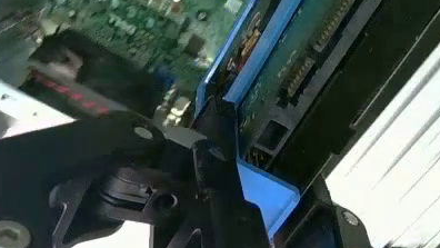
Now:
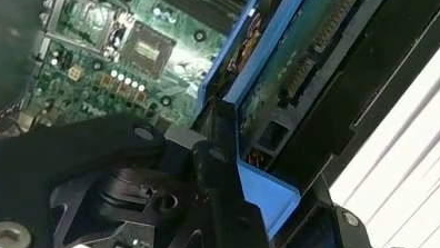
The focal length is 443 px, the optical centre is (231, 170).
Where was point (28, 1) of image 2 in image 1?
out of view
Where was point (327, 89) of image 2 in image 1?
moved
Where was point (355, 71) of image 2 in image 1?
moved
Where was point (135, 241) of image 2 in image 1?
hidden
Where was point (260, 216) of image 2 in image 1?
on the gripper
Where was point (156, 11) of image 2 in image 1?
out of view
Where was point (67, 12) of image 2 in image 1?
out of view
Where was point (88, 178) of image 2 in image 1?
on the gripper
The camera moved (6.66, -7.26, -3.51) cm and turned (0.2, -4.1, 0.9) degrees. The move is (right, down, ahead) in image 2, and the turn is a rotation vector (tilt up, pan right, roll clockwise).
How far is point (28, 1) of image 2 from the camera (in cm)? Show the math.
Match in image 1: out of view, so can't triangulate
Depth ≈ 34.7 cm
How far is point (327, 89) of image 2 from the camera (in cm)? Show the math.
Match in image 1: it moved, so can't triangulate
Depth ≈ 12.0 cm
